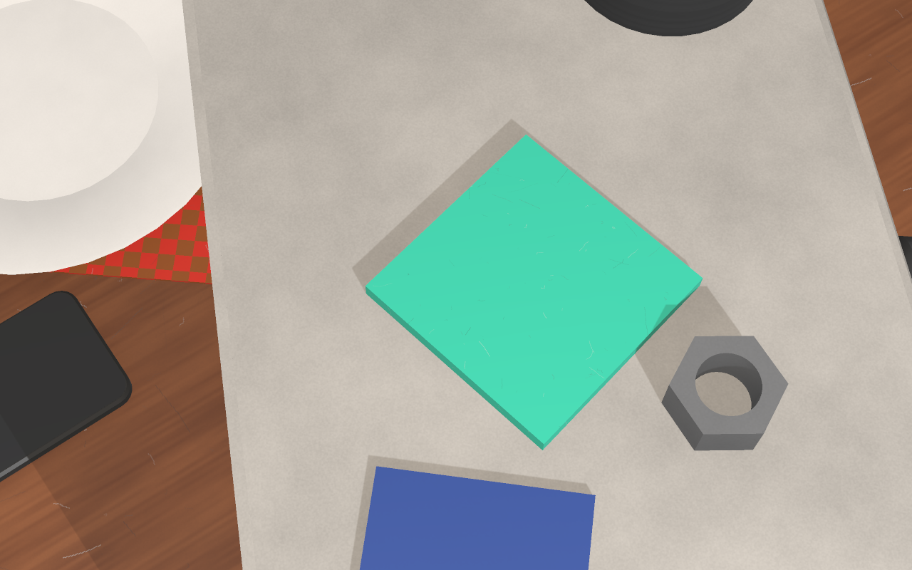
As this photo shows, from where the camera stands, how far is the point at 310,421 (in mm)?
459

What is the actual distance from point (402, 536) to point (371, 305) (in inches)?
3.09

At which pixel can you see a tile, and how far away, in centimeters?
[534,289], 47.1 centimeters

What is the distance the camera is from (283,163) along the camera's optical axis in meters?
0.496

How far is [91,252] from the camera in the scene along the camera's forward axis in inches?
29.68

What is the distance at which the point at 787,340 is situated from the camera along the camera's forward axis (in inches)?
18.60

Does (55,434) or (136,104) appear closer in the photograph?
(55,434)

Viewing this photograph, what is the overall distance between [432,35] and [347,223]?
8.0cm

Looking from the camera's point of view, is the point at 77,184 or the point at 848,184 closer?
the point at 848,184

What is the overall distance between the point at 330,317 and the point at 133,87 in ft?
1.248

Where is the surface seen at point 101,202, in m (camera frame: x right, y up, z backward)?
(-0.189, 0.044, -0.772)

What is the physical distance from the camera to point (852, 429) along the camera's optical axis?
460 millimetres

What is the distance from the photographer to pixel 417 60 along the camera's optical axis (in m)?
0.514

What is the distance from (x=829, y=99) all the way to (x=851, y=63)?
13.22 inches

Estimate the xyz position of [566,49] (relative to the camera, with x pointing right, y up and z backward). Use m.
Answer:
(0.039, 0.084, -0.516)

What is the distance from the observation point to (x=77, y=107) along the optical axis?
31.54 inches

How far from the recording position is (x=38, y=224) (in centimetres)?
76.6

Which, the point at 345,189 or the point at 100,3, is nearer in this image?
the point at 345,189
